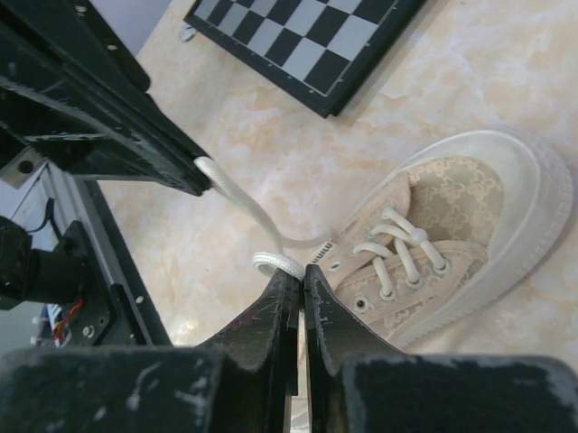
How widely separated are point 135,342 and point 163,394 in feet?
1.42

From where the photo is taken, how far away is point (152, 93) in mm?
560

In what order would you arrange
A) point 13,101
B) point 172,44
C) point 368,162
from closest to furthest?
1. point 13,101
2. point 368,162
3. point 172,44

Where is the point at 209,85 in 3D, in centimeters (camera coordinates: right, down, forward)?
(-9.6, -15.9, 48.1)

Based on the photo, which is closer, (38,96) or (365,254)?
(38,96)

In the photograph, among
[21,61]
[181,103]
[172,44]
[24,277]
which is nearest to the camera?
[21,61]

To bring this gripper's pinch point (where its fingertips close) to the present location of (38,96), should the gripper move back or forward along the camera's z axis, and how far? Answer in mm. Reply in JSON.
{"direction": "back", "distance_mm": 22}

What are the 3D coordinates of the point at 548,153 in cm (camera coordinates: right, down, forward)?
(13.6, -3.3, 19.5)

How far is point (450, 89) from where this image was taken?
0.936 feet

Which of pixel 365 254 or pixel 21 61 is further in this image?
pixel 365 254

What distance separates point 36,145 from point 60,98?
0.05 metres

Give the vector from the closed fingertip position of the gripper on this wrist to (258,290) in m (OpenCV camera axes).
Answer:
(-0.031, 0.043, 0.194)

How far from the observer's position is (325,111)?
1.066 feet

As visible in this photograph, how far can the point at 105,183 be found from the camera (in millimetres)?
570

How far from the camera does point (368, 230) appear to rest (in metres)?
0.23

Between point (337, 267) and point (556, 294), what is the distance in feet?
0.41

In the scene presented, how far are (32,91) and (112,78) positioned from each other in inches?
0.93

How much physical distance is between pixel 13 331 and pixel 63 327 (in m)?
0.17

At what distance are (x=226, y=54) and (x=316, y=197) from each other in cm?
25.1

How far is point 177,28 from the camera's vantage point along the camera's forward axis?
1.874 ft

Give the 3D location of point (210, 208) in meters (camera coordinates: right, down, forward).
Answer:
(-0.080, -0.008, 0.412)

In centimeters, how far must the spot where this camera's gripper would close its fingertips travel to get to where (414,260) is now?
8.8

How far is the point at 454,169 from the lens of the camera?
0.22 m

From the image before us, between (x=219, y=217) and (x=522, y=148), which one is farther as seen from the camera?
(x=219, y=217)

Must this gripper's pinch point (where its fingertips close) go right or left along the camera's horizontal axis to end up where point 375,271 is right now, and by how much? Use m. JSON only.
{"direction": "right", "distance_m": 0.043}

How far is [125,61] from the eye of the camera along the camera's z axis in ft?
0.59

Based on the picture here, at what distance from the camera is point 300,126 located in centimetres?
36.8
